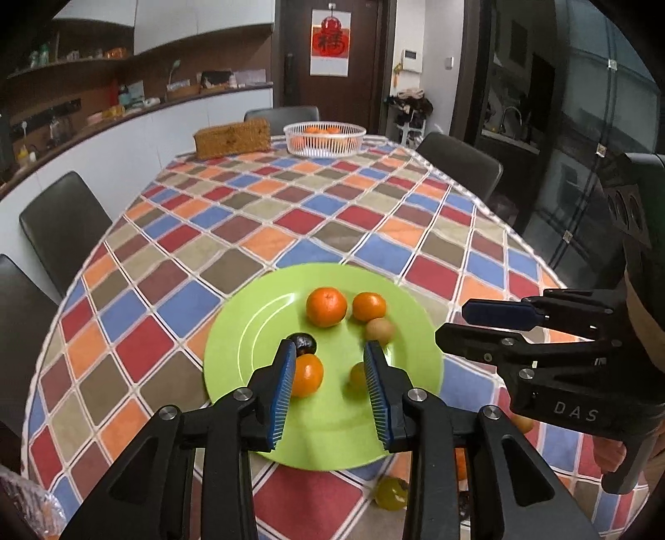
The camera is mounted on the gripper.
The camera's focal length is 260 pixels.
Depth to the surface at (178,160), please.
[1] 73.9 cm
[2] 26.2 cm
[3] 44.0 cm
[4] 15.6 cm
[1] 73.9 cm
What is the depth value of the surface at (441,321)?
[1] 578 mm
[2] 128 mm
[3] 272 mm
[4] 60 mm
[3] 272 mm
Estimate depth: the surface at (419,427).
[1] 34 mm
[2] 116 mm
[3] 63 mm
[3] 63 mm
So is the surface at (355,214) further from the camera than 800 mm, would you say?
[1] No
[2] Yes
[1] No
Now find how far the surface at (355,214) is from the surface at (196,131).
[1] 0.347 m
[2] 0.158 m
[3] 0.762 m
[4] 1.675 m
[4] 1.675 m
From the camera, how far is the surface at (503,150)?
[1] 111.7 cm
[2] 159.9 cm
[2] 159.9 cm
